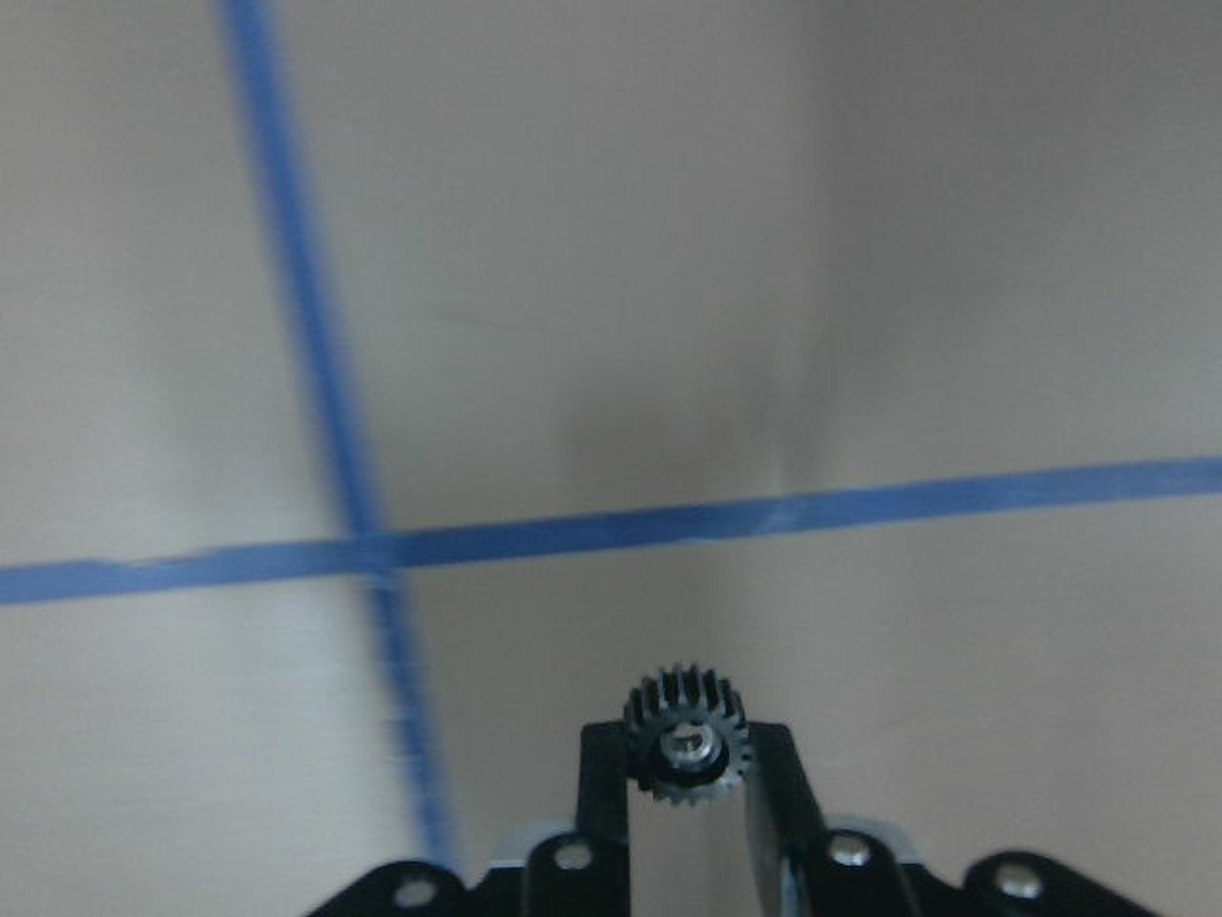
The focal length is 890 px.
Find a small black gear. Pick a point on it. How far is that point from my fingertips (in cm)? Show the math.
Where the fingertips would meet: at (684, 779), depth ≈ 16.0 cm
Small black gear: at (690, 740), depth ≈ 15.3 cm
Forward = object depth - fingertip depth = 15.3 - 16.0 = -0.7 cm
Right of the fingertips ≈ 0.0 cm
Down from the fingertips ≈ -1.0 cm
Distance = sqrt(forward^2 + right^2 + down^2) = sqrt((-0.7)^2 + 0.0^2 + (-1.0)^2) = 1.2 cm
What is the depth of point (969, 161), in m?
0.214
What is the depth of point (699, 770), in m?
0.153
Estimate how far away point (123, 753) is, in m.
0.250
